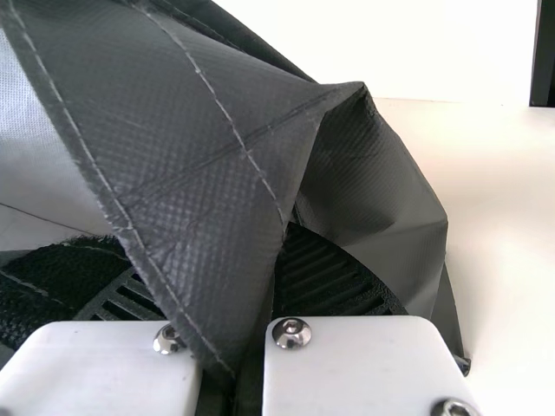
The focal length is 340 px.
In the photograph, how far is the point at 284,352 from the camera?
0.205 ft

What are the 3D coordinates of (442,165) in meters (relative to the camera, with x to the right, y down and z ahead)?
(0.199, -0.050, 0.410)

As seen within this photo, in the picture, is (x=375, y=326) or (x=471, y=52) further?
(x=471, y=52)

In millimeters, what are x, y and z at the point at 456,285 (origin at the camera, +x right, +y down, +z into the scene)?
(182, 80, 345)

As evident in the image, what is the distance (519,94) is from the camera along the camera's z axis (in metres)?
0.38

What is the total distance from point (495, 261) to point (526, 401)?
122mm

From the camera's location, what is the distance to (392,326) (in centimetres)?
6.8

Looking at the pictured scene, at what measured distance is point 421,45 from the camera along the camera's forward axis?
0.39m

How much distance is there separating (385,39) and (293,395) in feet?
1.44

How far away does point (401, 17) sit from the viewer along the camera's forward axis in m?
0.37

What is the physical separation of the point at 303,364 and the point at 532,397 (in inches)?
12.97

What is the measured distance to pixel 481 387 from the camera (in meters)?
0.30

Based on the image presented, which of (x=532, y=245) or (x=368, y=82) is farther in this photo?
(x=368, y=82)

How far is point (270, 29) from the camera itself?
48.9 cm

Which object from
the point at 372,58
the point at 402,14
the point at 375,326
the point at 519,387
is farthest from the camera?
the point at 372,58

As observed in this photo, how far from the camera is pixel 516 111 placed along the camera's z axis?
393 millimetres

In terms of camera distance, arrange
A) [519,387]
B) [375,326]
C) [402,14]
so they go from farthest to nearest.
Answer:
[402,14]
[519,387]
[375,326]

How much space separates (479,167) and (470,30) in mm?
146

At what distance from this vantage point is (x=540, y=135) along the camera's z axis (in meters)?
0.37

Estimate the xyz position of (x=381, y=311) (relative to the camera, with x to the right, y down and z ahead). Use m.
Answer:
(0.024, 0.024, 0.078)

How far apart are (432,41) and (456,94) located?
0.286 ft

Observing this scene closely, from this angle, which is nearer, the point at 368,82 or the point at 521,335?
the point at 521,335

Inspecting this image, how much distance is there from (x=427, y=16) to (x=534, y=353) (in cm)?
33.7
